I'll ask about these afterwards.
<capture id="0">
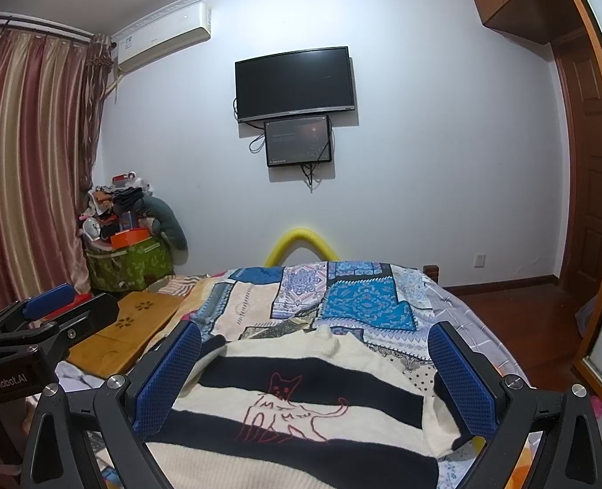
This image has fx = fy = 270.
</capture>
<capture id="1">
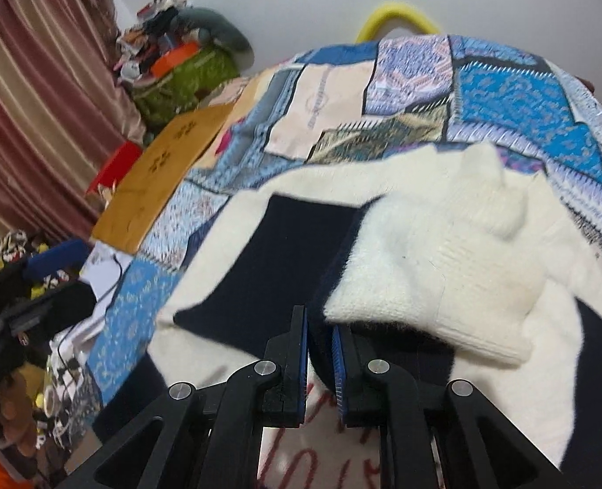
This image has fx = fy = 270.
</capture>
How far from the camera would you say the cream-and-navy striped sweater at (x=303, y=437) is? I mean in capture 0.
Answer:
Looks like 11.0 in.
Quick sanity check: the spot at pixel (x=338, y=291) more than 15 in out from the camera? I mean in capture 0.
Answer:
yes
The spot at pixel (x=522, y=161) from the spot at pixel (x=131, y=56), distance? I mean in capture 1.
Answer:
Close to 80.9 in.
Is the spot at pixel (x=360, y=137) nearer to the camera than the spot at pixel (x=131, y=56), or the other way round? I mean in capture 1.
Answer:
The spot at pixel (x=360, y=137), it seems.
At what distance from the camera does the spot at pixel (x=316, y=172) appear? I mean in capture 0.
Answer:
Estimated at 65.2 in.
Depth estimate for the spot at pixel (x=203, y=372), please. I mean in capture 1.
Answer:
6.8 in or so.
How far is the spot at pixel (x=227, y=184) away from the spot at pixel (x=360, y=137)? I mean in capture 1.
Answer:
Best guess: 9.0 in.
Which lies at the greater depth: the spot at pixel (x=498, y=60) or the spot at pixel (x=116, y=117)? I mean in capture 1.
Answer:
The spot at pixel (x=116, y=117), by depth.
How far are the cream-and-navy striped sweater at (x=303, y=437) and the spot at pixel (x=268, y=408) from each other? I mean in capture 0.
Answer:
Looks like 3.2 in.
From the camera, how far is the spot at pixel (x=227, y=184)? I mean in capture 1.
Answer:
Estimated at 16.9 in.
